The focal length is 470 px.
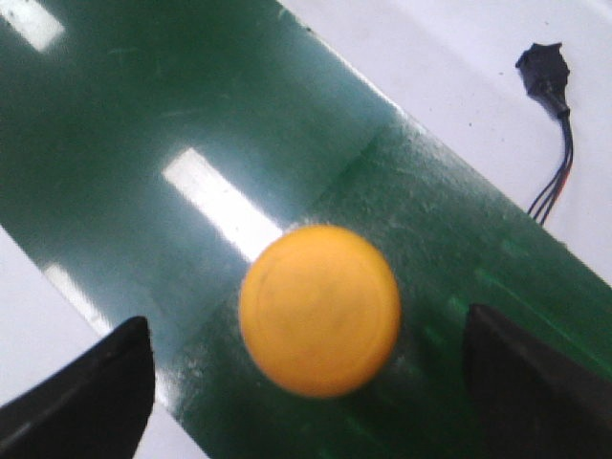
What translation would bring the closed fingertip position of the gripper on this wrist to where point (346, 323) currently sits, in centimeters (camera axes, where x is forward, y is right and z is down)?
(0.3, 0.8, -0.5)

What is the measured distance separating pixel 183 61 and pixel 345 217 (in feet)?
0.322

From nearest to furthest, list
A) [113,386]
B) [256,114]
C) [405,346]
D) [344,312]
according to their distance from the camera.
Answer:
1. [113,386]
2. [344,312]
3. [405,346]
4. [256,114]

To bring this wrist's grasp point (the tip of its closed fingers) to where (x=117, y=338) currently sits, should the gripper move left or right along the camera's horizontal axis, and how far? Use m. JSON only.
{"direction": "left", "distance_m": 0.043}

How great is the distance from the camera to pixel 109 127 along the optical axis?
20.0 cm

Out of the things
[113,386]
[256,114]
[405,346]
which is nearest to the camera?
[113,386]

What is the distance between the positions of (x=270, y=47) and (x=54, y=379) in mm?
156

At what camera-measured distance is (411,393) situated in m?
0.170

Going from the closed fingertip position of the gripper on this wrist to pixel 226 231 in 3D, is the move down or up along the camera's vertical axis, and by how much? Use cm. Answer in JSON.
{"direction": "up", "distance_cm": 2.7}

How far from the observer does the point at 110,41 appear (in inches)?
8.22

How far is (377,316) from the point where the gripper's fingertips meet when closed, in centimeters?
1.8

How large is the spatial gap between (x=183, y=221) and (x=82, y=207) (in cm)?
4.2

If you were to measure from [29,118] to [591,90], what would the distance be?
0.936 ft

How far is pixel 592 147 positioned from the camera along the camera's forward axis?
0.258m

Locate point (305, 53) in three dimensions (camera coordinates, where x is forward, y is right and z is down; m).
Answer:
(0.198, 0.001, -0.069)

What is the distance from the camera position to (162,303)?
182 millimetres

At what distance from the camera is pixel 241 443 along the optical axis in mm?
171

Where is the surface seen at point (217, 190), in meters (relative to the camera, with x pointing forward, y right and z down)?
(0.189, -0.034, -0.011)

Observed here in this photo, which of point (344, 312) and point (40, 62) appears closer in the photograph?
point (344, 312)

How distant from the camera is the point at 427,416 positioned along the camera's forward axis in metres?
0.169

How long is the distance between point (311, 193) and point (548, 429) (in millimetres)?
120

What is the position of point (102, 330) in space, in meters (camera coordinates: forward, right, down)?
(0.181, -0.076, 0.043)

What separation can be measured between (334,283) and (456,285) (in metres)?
0.073

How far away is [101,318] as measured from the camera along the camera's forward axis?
0.182 metres

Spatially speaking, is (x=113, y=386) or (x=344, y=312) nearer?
(x=113, y=386)

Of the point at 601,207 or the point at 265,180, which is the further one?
the point at 601,207

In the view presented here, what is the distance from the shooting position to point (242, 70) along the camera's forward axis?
0.201 m
